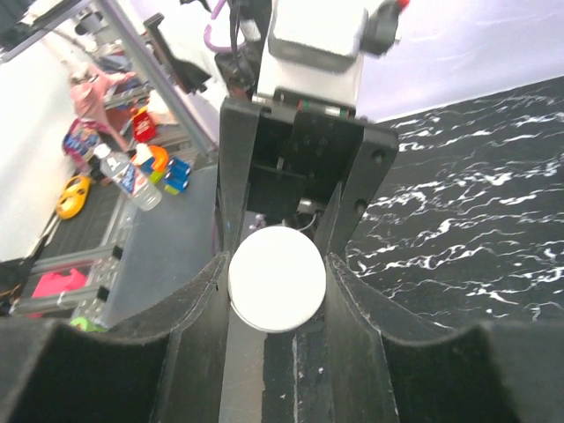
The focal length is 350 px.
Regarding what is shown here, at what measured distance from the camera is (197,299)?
0.328ft

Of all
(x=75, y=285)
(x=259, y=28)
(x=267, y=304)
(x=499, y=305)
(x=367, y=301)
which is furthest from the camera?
(x=75, y=285)

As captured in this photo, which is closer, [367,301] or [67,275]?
[367,301]

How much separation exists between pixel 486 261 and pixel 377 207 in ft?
0.69

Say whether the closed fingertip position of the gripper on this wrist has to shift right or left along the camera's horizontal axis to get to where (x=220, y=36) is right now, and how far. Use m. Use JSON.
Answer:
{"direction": "left", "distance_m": 0.065}

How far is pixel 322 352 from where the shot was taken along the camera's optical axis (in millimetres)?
548

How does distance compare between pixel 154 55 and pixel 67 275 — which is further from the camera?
pixel 67 275

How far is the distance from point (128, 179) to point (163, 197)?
0.11 m

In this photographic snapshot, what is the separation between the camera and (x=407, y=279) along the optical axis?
0.11 metres

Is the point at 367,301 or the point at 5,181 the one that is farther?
the point at 5,181

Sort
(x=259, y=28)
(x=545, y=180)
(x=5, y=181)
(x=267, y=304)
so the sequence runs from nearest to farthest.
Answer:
(x=267, y=304) < (x=259, y=28) < (x=545, y=180) < (x=5, y=181)

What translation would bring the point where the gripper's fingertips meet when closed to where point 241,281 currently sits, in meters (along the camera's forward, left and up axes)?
(-0.018, 0.014, -0.006)

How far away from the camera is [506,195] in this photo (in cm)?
59.9

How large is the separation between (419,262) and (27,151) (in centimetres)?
268.9

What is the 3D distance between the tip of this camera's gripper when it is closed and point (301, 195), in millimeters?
101

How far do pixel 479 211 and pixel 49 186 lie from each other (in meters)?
2.77

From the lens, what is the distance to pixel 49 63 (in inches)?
102.21

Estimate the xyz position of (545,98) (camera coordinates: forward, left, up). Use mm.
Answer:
(697, -536, 238)

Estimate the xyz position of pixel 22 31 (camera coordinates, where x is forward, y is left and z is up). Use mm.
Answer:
(765, 581, 411)

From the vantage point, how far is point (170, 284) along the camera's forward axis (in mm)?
128

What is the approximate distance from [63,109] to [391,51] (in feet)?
9.13

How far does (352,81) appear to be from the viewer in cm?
19.1

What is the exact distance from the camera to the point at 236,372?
22.53 inches

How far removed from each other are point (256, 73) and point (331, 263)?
0.22m

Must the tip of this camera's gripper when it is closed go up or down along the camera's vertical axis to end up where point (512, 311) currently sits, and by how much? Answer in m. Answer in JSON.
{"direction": "down", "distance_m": 0.118}

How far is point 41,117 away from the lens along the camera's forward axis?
8.121 ft

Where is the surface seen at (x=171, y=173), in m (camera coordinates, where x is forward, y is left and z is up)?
(0.920, 0.296, 0.111)
